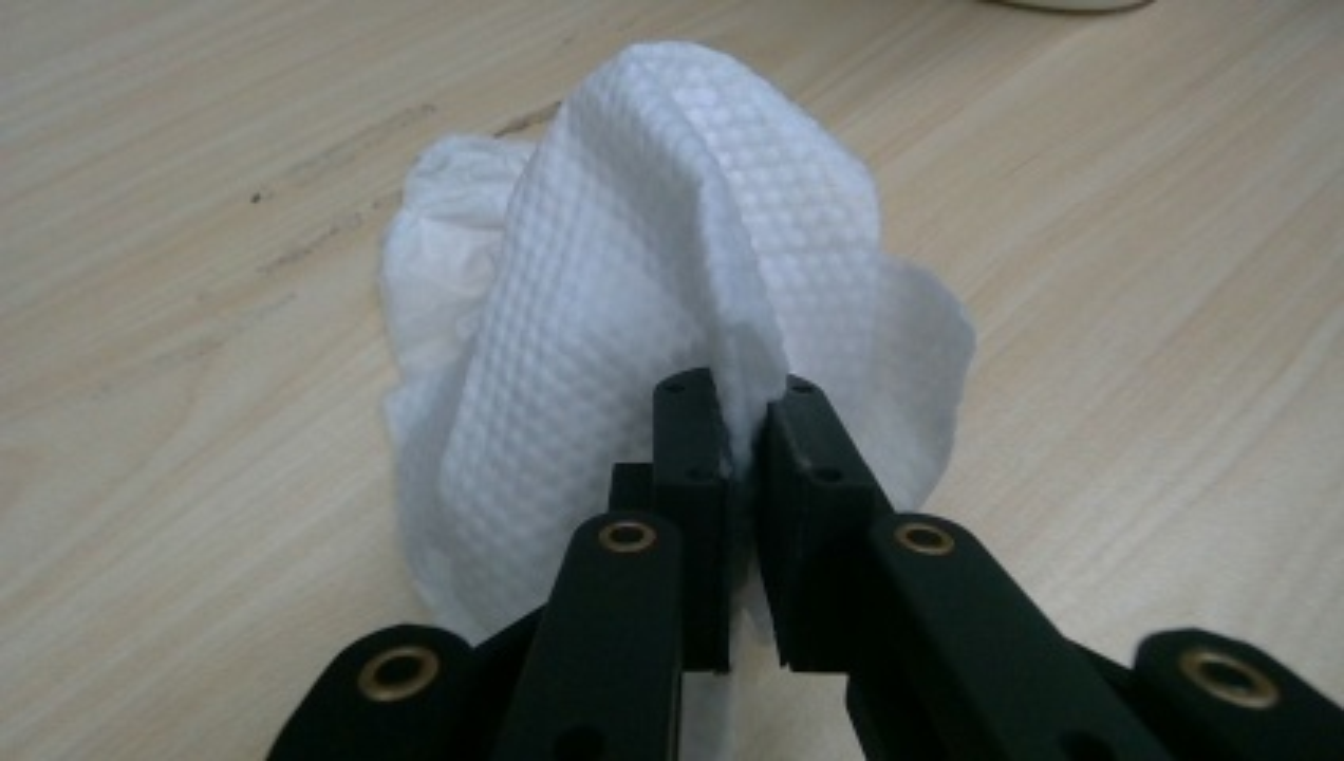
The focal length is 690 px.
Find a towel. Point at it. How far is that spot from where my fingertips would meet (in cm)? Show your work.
Where the fingertips would meet: pixel (730, 426), depth ~ 11.4 cm
Towel: pixel (635, 271), depth ~ 11.8 cm
Ahead = object depth - fingertip depth = 11.8 - 11.4 = 0.4 cm
Right of the fingertips ~ -1.6 cm
Down from the fingertips ~ -2.6 cm
Straight-line distance = sqrt(ahead**2 + right**2 + down**2) = sqrt(0.4**2 + (-1.6)**2 + (-2.6)**2) = 3.1 cm
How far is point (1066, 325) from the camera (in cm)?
16.8
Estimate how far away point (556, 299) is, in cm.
12.3
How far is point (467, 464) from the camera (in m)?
0.121
